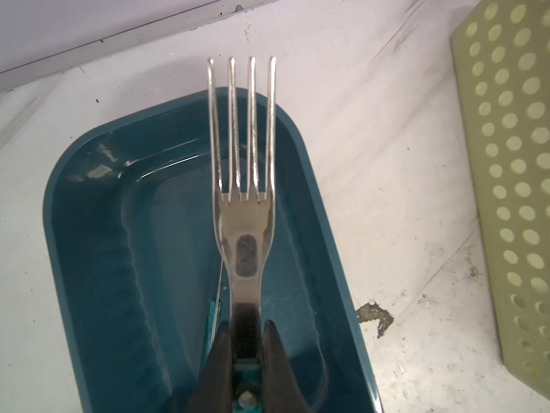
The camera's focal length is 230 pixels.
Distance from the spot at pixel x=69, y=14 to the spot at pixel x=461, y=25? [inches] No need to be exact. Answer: Approx. 13 inches.
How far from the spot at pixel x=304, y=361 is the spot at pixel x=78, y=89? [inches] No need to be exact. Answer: Approx. 12 inches.
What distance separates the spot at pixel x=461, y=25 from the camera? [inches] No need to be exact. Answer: Approx. 8 inches.
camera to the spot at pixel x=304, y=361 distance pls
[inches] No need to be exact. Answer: Approx. 8 inches.
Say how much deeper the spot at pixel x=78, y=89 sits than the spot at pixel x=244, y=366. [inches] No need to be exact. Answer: Approx. 5 inches.
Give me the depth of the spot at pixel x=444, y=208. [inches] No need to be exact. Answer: Approx. 8 inches.
